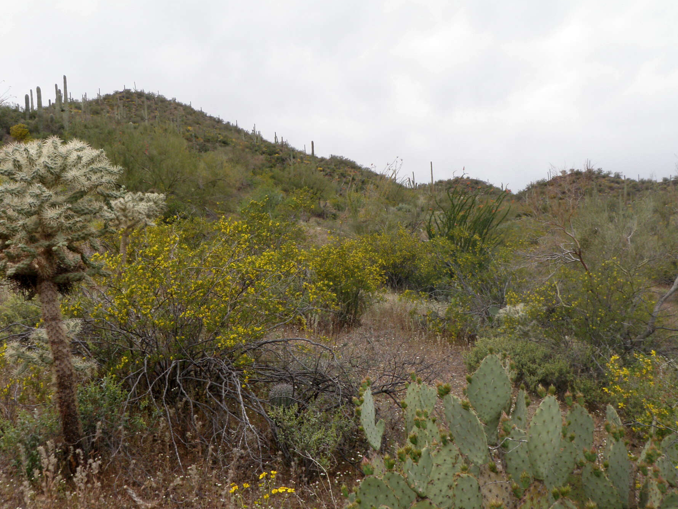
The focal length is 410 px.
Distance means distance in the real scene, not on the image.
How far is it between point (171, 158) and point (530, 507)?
1488 cm

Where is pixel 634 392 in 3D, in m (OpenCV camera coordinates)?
(2.64, 1.23, 3.66)

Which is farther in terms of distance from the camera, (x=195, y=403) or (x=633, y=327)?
(x=633, y=327)

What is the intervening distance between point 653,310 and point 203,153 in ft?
78.4

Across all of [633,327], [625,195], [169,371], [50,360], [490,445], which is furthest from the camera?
[625,195]

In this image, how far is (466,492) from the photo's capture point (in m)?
1.63

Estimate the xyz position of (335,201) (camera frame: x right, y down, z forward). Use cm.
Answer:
(-18, -288, 2267)

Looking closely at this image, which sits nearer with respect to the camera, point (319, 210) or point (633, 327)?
point (633, 327)

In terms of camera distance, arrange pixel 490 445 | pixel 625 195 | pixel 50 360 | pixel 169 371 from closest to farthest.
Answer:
pixel 490 445 → pixel 50 360 → pixel 169 371 → pixel 625 195

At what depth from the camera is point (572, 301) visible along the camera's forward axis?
17.7 ft

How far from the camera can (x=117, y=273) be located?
4.07m

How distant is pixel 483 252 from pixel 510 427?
7088 millimetres

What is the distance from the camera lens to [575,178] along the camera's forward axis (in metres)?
17.8

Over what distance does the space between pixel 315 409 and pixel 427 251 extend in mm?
6221

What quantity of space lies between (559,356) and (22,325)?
19.0ft

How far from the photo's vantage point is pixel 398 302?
7.79 metres

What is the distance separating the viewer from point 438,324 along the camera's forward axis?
689cm

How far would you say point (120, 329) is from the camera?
3.59 m

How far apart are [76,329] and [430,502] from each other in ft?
8.75

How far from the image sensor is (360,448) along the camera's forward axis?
136 inches

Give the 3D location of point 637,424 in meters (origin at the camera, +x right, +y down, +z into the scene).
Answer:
(2.54, 1.46, 3.49)

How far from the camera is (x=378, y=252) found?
30.5ft

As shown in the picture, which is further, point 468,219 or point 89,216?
point 468,219
